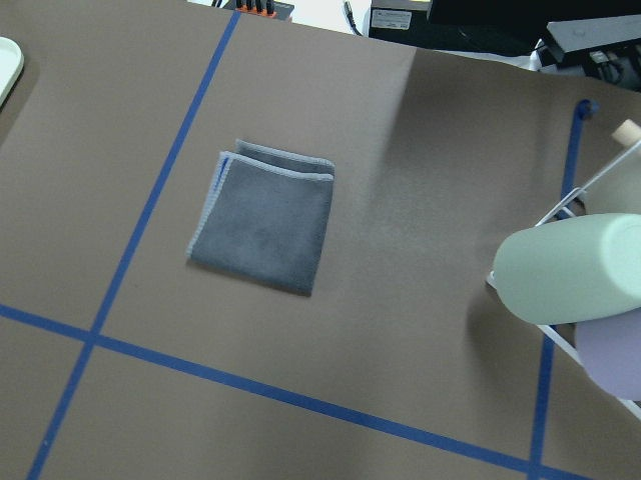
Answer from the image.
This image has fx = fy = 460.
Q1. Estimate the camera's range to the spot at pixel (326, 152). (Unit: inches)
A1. The depth is 19.0 in.

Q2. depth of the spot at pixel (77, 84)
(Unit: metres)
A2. Roughly 0.521 m.

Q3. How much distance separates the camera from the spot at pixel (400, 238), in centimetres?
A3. I'd estimate 44.8 cm.

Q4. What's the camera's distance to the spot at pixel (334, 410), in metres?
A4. That's 0.399 m.

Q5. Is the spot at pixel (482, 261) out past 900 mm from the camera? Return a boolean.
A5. false

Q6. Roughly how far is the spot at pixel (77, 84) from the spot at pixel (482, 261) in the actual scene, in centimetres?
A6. Roughly 47.7 cm.

